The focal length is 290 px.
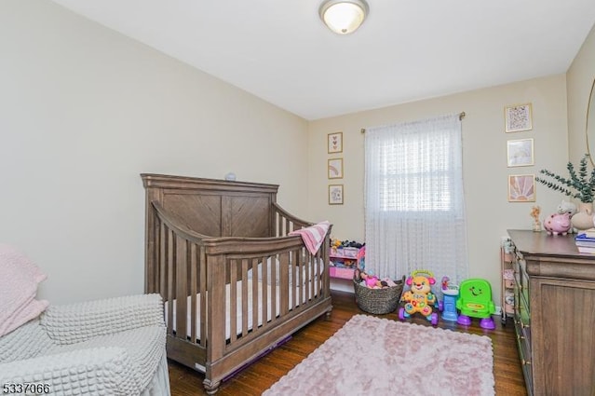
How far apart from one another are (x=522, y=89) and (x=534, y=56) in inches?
21.8

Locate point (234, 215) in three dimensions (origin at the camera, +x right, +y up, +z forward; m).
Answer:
(-0.62, -0.17, 2.84)

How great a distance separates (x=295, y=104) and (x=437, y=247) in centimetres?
232

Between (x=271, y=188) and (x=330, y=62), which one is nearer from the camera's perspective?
(x=330, y=62)

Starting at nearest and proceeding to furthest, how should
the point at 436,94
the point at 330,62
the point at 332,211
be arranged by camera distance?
the point at 330,62 → the point at 436,94 → the point at 332,211

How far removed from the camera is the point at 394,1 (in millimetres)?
1728

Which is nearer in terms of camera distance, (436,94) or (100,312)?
(100,312)

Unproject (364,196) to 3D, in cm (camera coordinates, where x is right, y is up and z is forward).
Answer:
(85, 2, 370)

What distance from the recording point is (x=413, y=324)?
2.68 meters

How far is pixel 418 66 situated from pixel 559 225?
5.47 ft

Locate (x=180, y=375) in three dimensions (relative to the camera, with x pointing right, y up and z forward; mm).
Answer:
(-758, -1148, 1885)

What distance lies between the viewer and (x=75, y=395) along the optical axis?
100 centimetres

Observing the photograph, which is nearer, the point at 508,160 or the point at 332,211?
the point at 508,160

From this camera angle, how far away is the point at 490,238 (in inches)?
118

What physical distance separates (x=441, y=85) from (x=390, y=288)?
7.01 feet

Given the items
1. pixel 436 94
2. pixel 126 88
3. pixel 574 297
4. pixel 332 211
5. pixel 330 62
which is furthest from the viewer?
pixel 332 211

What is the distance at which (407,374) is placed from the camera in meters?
1.88

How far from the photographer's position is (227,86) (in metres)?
2.92

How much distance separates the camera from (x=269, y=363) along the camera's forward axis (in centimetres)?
205

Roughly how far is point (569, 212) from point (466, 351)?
1337 millimetres

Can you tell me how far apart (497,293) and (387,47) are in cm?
262

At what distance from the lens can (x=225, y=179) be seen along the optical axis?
283 centimetres

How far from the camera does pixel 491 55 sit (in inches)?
93.2
